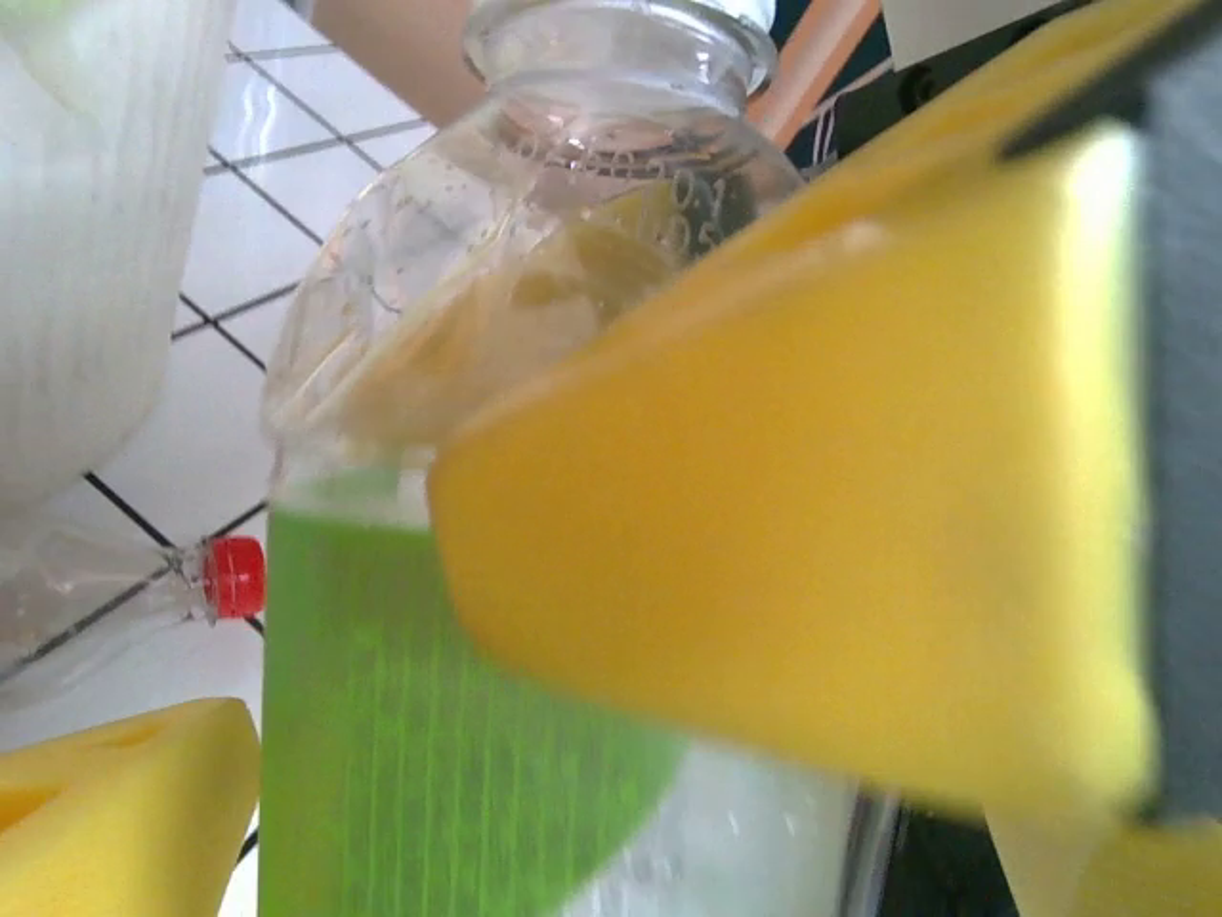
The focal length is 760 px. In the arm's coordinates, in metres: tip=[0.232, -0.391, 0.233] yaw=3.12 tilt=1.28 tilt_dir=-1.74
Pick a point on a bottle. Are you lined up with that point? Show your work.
Bottle: at (86, 593)
Going straight down, the gripper lands: below the picture
Offset right in the picture ~ -0.113 m
Offset up in the picture ~ 0.121 m
Picture right, in the arm's axes = (cos(yaw), sin(yaw)) = (cos(3.12), sin(3.12)) = (-1.000, 0.022)
Picture up, in the arm's axes = (-sin(yaw), cos(yaw)) = (-0.022, -1.000)
Move = offset right * picture right + offset up * picture up = -0.113 * (-1.000, 0.022) + 0.121 * (-0.022, -1.000) = (0.110, -0.123) m
Target = tip + move = (0.232, -0.391) + (0.110, -0.123) = (0.342, -0.514) m
Length of the move = sqrt(0.110**2 + (-0.123)**2) = 0.165 m
Lined up (within 0.02 m)? 0.165 >= 0.02, so no
